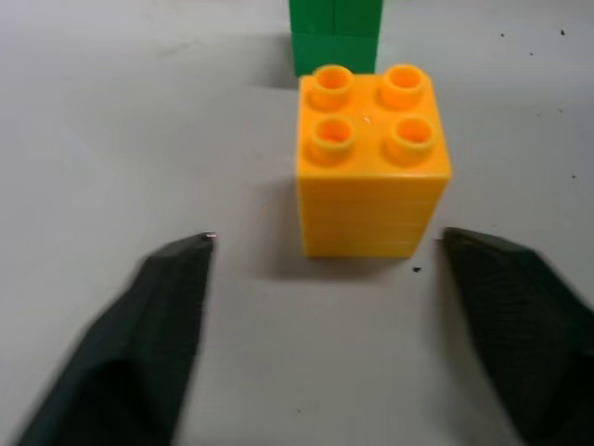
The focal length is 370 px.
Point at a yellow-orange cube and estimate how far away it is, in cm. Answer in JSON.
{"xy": [372, 167], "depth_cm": 7.9}
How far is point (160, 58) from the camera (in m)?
0.163
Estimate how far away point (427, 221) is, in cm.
9.0
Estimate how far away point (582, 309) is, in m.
0.062
